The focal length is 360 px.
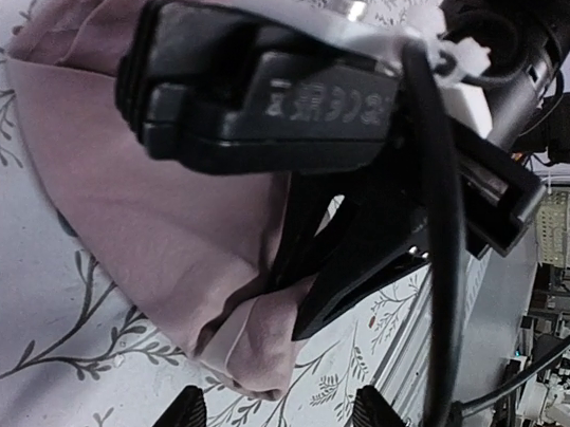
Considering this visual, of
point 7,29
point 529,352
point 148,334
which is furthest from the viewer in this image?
point 529,352

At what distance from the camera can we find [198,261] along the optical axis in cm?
13.1

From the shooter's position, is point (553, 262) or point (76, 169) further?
point (553, 262)

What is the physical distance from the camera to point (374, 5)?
0.740 feet

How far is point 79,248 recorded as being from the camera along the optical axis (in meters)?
0.11

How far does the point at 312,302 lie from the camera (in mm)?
130

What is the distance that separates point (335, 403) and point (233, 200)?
5.80 inches

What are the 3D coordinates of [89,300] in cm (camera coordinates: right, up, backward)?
(-6.7, -3.0, -10.9)

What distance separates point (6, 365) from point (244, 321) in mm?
89

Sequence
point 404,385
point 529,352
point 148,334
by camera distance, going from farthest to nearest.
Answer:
point 529,352 > point 404,385 > point 148,334

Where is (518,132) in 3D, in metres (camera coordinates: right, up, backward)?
(0.086, 0.030, -0.112)

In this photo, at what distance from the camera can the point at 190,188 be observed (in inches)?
5.10

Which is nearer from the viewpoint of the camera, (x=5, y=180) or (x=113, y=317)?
(x=5, y=180)

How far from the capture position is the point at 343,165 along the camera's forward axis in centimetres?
6.9

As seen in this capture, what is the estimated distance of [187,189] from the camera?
0.13m

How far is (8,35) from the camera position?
85 mm

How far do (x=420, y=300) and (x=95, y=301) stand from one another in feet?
0.79

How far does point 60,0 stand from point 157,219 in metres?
0.09

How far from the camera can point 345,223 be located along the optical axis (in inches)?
5.43

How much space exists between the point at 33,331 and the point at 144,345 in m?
0.04

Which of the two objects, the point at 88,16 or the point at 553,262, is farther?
the point at 553,262

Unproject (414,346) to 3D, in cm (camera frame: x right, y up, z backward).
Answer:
(10.6, -10.8, -26.9)

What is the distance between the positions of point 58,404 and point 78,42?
126 mm
